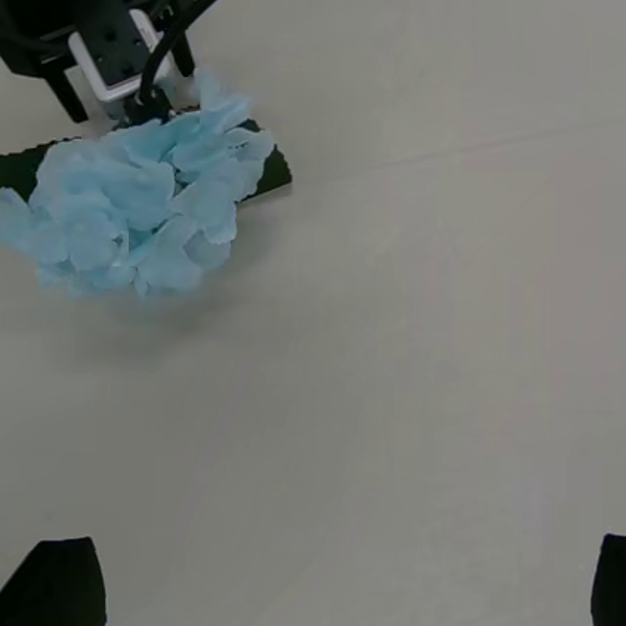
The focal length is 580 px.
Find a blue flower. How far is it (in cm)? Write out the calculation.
Pixel: (136, 202)
Endpoints: (27, 257), (268, 156)
Apparent span = sqrt((268 - 27)^2 + (257 - 156)^2) = 261 px
Actual span: about 13.5 cm
Distance from the camera = focal length * actual span / apparent span = 580 * 13.5 / 261 = 30.0 cm
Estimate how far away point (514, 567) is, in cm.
30.7
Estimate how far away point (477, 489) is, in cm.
32.0
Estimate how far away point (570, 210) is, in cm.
36.6
